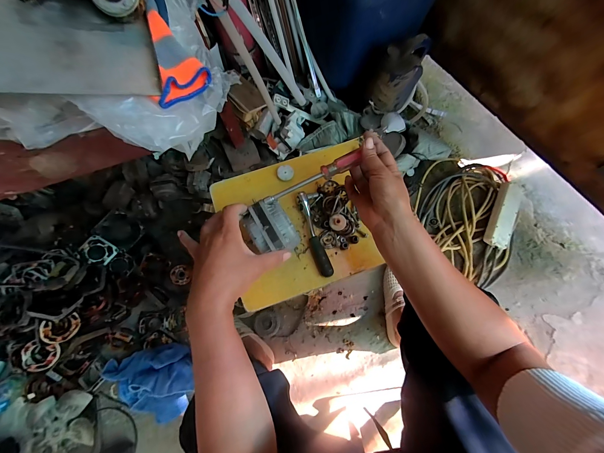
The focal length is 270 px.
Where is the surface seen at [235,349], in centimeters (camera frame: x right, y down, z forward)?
(-7.4, 13.8, 30.0)

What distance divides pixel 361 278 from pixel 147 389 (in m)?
0.678

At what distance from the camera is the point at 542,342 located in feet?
2.714

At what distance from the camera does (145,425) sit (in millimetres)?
743

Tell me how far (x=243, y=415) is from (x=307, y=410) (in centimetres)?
58.5

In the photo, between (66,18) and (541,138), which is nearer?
(66,18)

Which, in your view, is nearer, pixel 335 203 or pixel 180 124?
pixel 180 124

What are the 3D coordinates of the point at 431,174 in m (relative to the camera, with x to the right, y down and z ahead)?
(0.472, -0.190, 0.972)

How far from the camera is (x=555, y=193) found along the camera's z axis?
0.995 metres

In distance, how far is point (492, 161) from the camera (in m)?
1.061

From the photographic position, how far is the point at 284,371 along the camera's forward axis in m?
0.795

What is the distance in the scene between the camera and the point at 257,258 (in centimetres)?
34.3

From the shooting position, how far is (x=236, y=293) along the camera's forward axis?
311 mm

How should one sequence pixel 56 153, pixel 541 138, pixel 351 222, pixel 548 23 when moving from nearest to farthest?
pixel 56 153
pixel 351 222
pixel 548 23
pixel 541 138

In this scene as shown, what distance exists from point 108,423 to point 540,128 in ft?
4.948

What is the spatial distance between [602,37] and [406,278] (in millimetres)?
753

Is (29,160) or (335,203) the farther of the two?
(335,203)

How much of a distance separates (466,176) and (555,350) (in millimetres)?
605

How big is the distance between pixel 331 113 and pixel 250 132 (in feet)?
0.953

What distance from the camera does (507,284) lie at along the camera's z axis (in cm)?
87.7

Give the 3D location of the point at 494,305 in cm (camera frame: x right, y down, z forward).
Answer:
(23.5, 9.6, 32.5)

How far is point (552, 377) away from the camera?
10.01 inches

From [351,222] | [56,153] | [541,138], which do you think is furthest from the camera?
[541,138]
